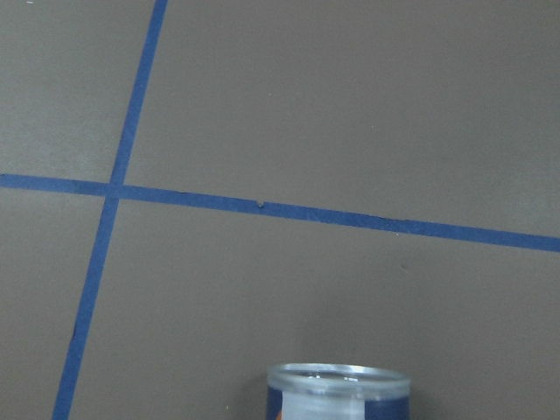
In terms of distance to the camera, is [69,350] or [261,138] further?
[261,138]

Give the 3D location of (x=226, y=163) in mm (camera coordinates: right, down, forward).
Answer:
(-39, -35, 292)

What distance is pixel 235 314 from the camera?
26.4 cm

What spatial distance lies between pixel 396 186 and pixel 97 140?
0.716 ft

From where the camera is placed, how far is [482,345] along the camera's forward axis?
0.857 feet

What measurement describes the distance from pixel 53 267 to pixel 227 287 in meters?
0.12

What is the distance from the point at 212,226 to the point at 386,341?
138 millimetres

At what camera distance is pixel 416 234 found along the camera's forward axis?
11.04 inches

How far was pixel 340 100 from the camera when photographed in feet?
1.01

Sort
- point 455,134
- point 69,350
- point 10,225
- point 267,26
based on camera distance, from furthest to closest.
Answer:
1. point 267,26
2. point 455,134
3. point 10,225
4. point 69,350

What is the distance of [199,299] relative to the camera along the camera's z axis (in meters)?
0.27

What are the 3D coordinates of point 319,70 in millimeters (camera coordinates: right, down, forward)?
(31, -109, 313)

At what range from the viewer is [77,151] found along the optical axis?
29.2 centimetres

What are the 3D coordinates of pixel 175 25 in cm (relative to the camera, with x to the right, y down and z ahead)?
(-8.3, -14.7, 32.2)

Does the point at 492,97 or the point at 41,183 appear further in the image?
the point at 492,97

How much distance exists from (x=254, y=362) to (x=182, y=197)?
121 mm

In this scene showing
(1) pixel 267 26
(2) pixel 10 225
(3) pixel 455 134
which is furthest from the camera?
(1) pixel 267 26

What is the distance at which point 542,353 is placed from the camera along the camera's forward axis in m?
0.26

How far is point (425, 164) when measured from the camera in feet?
0.97

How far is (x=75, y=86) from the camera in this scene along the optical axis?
0.31 meters

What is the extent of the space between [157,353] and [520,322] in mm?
236

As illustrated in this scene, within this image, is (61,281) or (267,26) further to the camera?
(267,26)

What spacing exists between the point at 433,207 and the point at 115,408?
0.24 m
